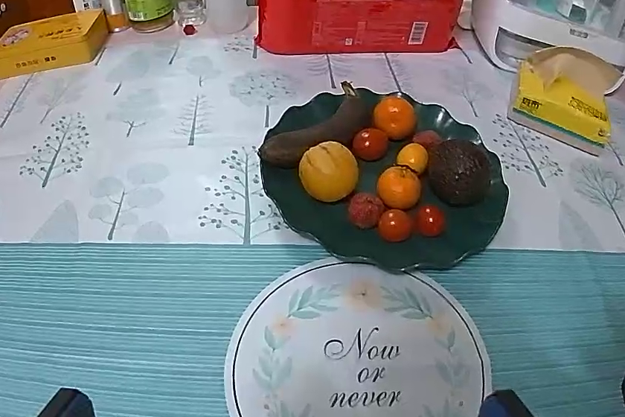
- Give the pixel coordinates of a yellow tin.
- (49, 44)
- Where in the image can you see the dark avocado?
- (458, 172)
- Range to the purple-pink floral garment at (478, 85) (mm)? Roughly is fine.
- not in view
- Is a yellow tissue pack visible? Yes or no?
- yes
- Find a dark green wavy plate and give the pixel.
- (477, 236)
